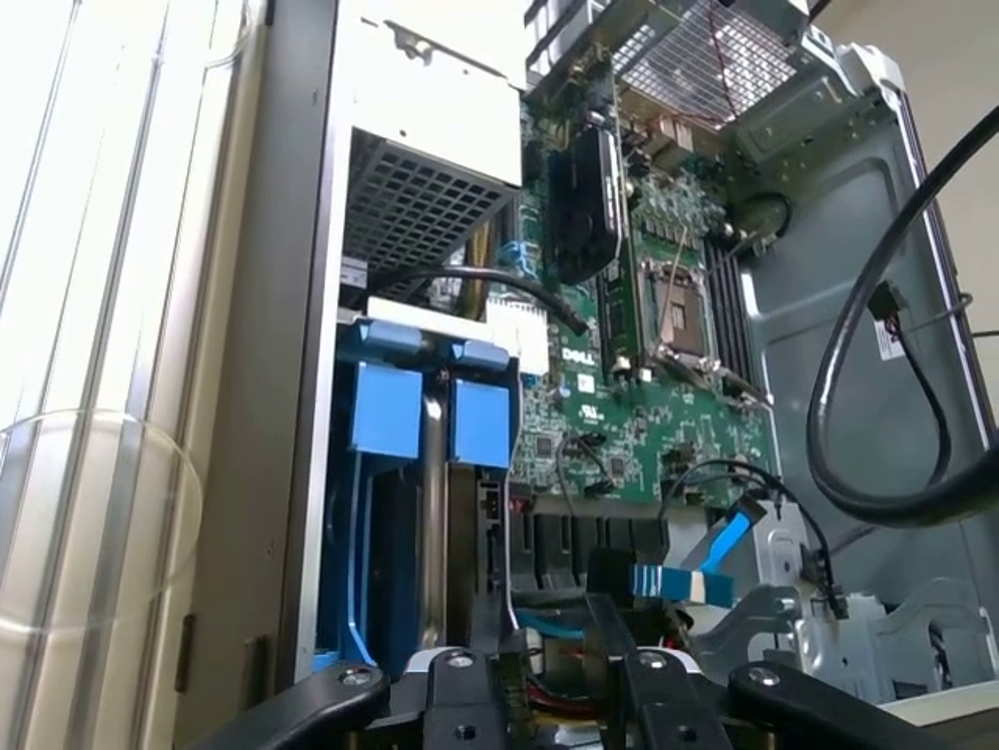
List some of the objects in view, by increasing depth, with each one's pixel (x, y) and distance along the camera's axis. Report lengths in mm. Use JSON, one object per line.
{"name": "black cable", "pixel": [548, 299], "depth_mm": 292}
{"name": "black cable", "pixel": [945, 439], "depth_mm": 374}
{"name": "green motherboard", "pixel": [650, 421], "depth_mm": 428}
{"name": "black cable", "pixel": [739, 467], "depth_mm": 461}

